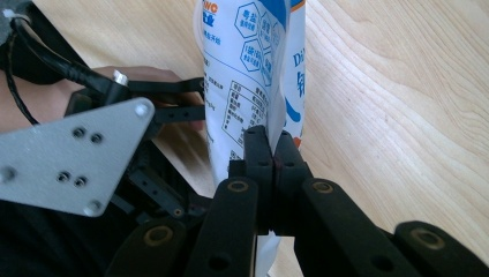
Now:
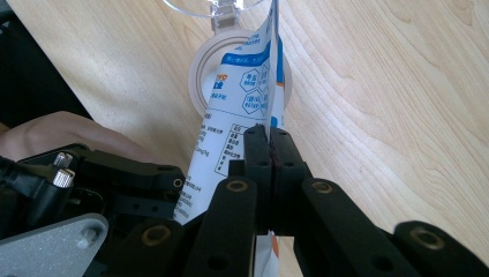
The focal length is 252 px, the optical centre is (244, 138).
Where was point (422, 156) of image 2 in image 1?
[455, 98]
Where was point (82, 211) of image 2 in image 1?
moved
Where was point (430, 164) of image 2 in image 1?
[466, 106]
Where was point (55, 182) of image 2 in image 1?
moved
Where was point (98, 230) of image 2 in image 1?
on the gripper
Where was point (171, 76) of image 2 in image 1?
[180, 41]
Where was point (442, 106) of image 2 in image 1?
[476, 40]
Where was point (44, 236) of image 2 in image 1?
moved
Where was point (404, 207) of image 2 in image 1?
[438, 154]
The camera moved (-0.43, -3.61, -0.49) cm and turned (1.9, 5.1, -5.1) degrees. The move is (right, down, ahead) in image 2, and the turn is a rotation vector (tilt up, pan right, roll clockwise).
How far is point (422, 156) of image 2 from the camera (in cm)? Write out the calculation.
Match in image 1: (455, 98)
Lens distortion: small
Without the rotation = (455, 98) rotated by (-1.9, -5.1, 5.1) degrees = (421, 125)
Disparity in y = 125 - 156 = -31 px
Pixels from centre = 125 - 138 = -13 px
Depth = (focal length * move down - pixels from centre * move ahead) / disparity = (252 * (-3.61) - (-13) * (-0.49)) / (-31) = (-909.72 - 6.37) / (-31) = -916.09 / (-31) = 29.6 cm
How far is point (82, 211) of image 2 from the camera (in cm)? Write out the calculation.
Match in image 1: it moved, so can't triangulate
Estimated depth ~ 11.5 cm
